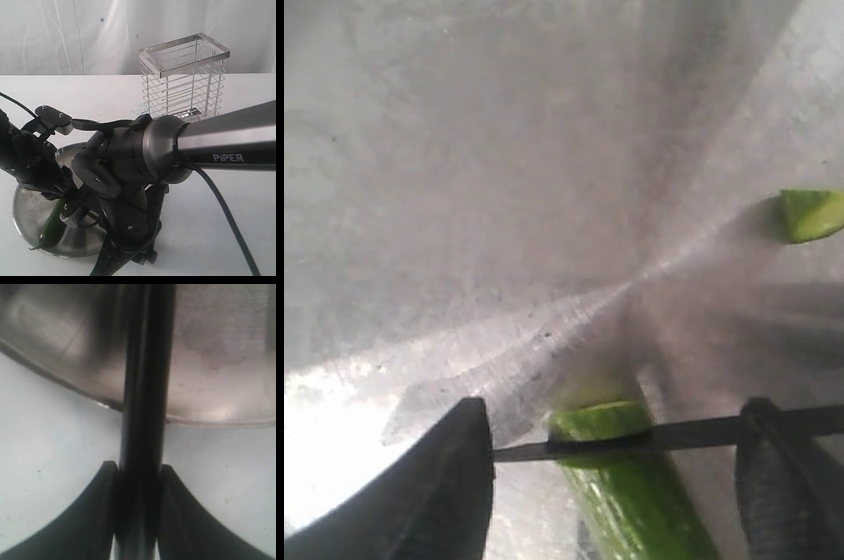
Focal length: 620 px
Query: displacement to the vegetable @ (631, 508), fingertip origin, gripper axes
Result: To get to the vegetable @ (631, 508): 4 millimeters right, 29 millimeters down and 15 millimeters forward.
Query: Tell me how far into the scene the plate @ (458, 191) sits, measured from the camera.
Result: Looks like 163 millimeters.
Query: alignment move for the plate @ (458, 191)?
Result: Jog 41 millimeters left and 35 millimeters up.
